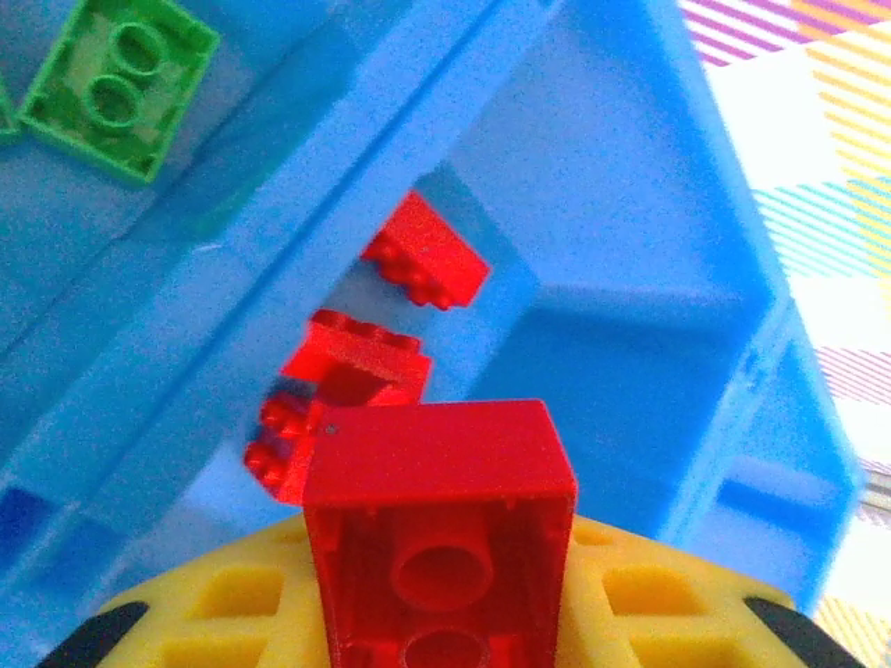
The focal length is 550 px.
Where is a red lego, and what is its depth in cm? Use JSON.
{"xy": [440, 504], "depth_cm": 6.3}
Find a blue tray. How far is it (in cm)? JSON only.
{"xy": [558, 128], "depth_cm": 18.1}
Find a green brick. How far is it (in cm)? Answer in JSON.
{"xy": [113, 89], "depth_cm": 14.7}
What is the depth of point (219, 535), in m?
0.198
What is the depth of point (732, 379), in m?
0.185
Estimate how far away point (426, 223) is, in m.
0.194
